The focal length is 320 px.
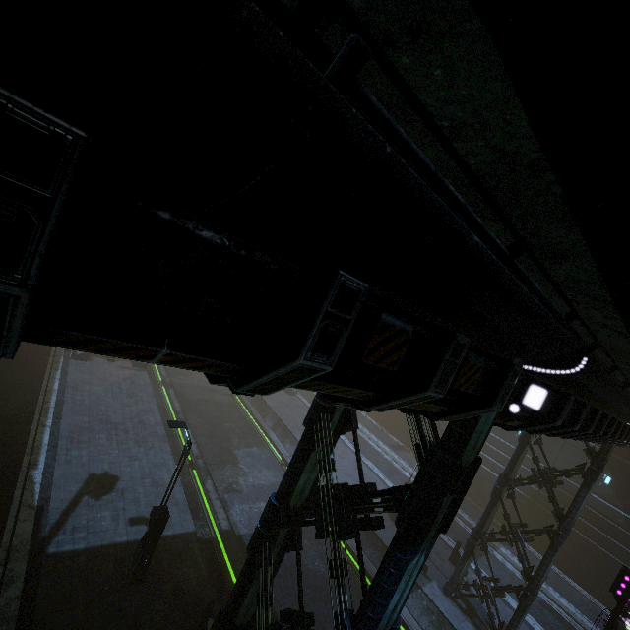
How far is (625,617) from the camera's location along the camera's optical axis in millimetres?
11898

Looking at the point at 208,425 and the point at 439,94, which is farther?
the point at 208,425

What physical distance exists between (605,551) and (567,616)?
6.10 m

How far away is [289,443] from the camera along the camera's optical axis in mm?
24625

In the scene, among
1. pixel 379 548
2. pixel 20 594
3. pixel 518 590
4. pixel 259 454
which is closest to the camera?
pixel 20 594

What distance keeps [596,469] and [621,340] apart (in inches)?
508

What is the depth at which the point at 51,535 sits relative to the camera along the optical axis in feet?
34.8

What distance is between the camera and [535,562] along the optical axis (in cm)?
2203

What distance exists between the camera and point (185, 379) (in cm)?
2900

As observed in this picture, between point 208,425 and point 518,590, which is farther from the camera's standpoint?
point 208,425

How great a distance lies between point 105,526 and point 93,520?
0.53 metres

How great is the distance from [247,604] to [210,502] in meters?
9.53

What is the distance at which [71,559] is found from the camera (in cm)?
1016

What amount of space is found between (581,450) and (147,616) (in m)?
28.4

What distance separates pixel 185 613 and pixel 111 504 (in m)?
5.14

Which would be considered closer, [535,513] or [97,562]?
[97,562]

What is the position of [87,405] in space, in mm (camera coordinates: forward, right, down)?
(17844, -12909, 5102)

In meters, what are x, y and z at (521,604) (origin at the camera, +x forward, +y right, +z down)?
(13.34, 8.74, 12.28)

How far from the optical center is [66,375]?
64.7 feet

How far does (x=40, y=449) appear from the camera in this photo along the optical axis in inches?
539

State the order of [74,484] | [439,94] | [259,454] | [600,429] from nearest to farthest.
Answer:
[439,94] < [600,429] < [74,484] < [259,454]

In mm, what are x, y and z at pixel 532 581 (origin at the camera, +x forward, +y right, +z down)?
(13344, 9195, 11280)

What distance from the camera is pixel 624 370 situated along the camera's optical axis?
6398 millimetres
